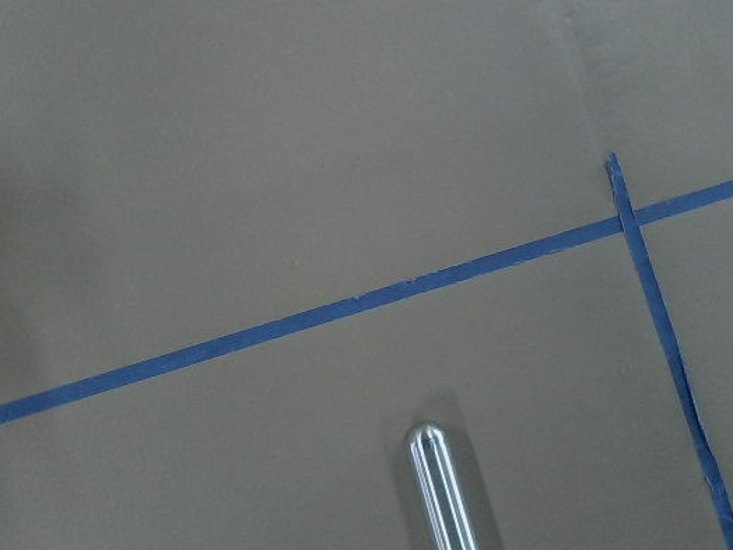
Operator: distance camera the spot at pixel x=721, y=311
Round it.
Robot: around 37 cm
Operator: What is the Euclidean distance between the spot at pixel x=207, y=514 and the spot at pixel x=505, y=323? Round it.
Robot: around 20 cm
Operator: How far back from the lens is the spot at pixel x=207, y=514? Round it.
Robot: around 36 cm
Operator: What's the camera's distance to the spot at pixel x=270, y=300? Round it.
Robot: around 37 cm
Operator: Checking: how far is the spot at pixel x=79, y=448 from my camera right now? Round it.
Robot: around 36 cm
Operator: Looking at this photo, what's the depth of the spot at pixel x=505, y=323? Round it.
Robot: around 37 cm
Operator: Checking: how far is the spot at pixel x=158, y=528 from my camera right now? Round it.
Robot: around 36 cm
